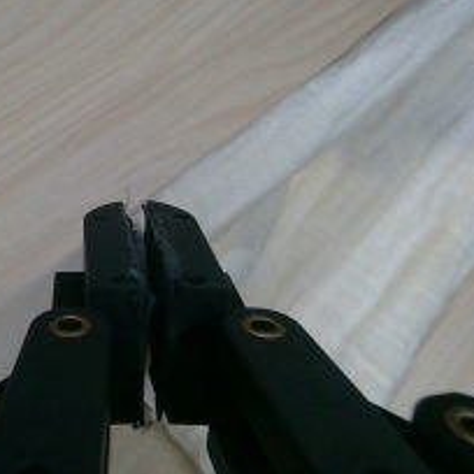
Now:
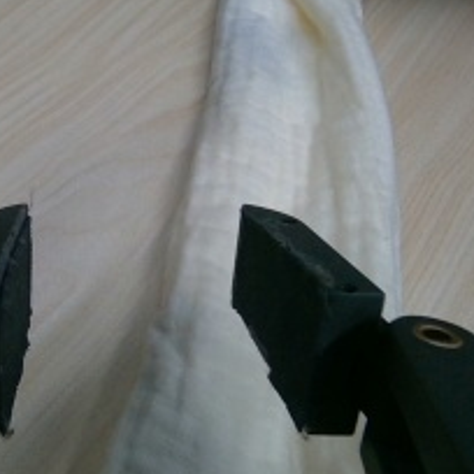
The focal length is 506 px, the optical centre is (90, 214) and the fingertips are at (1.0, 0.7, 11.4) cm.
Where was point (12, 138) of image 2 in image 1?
[86, 126]
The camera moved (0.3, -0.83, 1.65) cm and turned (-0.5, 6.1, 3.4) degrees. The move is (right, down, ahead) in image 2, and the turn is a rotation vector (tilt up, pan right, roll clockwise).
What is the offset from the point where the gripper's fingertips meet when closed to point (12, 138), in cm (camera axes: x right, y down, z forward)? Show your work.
Same point in image 1: (86, 126)
Lens distortion: small, but the shift is too small to rely on once the turn is undone
Depth ≈ 19.4 cm
Right of the camera = (x − centre x) × depth ÷ focal length = (12 − 90) × 19.4 ÷ 506 = -3.0 cm
Down from the camera = (y − centre y) × depth ÷ focal length = (138 − 214) × 19.4 ÷ 506 = -2.9 cm
From the fingertips = (right, down, depth) − fingertips = (-3.0, -2.9, 19.4) − (1.0, 0.7, 11.4) = (-4.0, -3.6, 8.0) cm
Is that point where the fingertips would close? no
